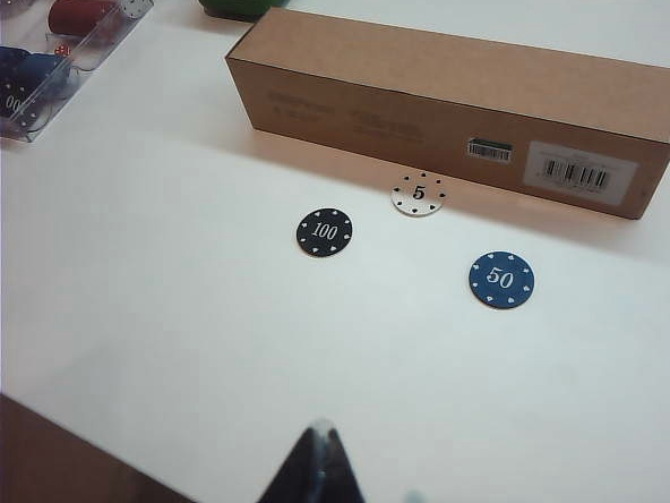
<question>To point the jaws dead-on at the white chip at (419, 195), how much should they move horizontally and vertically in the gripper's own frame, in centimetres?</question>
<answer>3.9 to the right; 8.5 down</answer>
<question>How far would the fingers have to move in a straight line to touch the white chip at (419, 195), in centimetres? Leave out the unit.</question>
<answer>27.3</answer>
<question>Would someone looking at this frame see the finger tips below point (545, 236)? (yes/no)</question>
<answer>Yes</answer>
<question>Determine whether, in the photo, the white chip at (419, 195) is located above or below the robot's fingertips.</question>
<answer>Above</answer>
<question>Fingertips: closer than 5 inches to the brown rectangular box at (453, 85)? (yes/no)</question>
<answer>No</answer>
